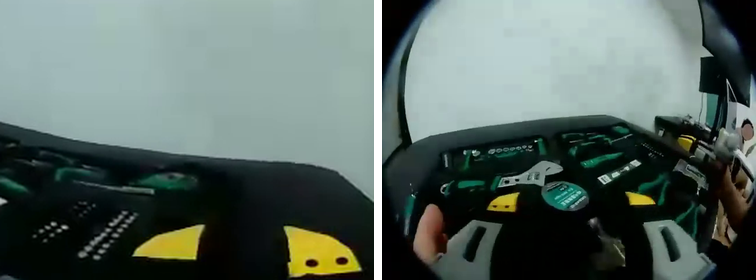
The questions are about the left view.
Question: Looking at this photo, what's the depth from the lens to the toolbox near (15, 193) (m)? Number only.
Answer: 0.229

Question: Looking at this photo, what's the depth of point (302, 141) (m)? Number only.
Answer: 0.566

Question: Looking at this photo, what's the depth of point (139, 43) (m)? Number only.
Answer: 0.622

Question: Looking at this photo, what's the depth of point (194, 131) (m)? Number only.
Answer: 0.617

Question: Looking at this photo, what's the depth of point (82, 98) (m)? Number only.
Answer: 0.674

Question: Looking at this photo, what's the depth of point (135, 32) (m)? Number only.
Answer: 0.621

